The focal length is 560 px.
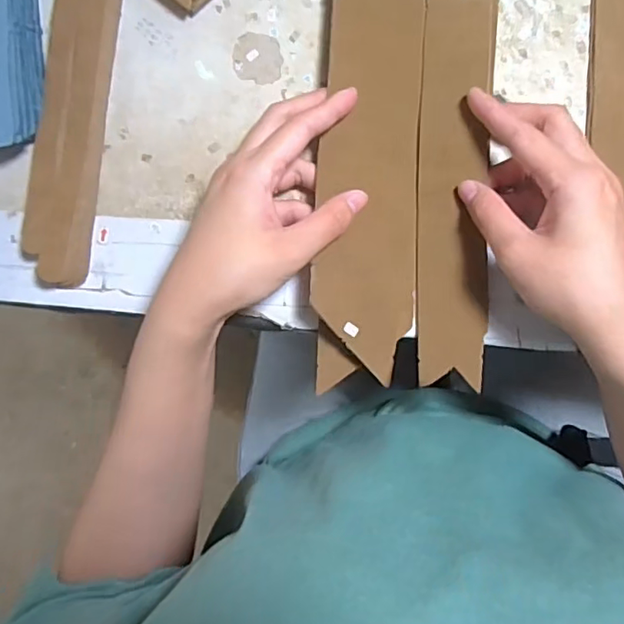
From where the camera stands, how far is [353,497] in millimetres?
254

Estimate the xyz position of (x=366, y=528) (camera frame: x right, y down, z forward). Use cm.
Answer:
(2.2, 8.6, 23.3)

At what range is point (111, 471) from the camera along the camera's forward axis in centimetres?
32.6

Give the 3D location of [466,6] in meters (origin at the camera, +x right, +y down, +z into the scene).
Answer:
(0.091, -0.181, 0.308)

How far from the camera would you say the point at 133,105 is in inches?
13.54

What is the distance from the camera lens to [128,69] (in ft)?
1.131

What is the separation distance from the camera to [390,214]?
306 mm

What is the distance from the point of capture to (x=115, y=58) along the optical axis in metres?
0.347

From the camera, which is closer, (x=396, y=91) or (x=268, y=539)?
(x=268, y=539)

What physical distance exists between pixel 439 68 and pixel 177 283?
0.190 meters

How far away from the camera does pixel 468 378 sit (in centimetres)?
31.6

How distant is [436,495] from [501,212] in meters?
0.141

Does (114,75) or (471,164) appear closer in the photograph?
(471,164)

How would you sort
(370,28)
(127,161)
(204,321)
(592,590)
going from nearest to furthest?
1. (592,590)
2. (204,321)
3. (370,28)
4. (127,161)

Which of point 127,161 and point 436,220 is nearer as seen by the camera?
point 436,220

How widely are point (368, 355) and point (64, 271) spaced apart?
18.4cm

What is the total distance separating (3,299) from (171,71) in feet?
0.577

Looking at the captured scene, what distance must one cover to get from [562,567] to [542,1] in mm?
296

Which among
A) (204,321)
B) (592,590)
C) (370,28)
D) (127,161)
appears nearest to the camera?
(592,590)

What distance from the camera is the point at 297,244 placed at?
0.279 meters

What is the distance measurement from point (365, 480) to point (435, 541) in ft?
0.150

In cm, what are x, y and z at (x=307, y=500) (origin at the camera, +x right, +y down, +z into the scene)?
(-0.1, 7.9, 24.6)

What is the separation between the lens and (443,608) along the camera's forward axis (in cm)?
20.1
